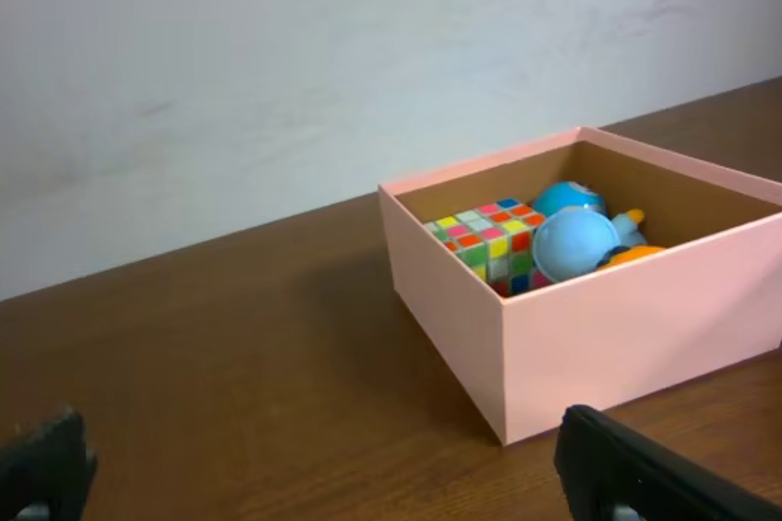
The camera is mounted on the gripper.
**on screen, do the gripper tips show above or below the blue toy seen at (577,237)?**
The gripper tips appear below the blue toy seen at (577,237) in the picture.

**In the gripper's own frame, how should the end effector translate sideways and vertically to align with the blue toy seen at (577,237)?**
You'd move 16.7 centimeters to the right and 5.8 centimeters down.

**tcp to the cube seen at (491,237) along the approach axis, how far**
Around 27.0 centimeters to go.

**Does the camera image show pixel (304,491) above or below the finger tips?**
Pixel (304,491) appears below the finger tips in the camera image.

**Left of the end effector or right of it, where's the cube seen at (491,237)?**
From what I can see, right.

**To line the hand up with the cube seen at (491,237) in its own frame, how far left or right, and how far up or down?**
To line the gripper up with the cube seen at (491,237) in its own frame, it should move 12.3 centimeters to the right and 7.5 centimeters down.

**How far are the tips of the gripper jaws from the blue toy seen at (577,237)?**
Estimated at 29.0 centimeters.

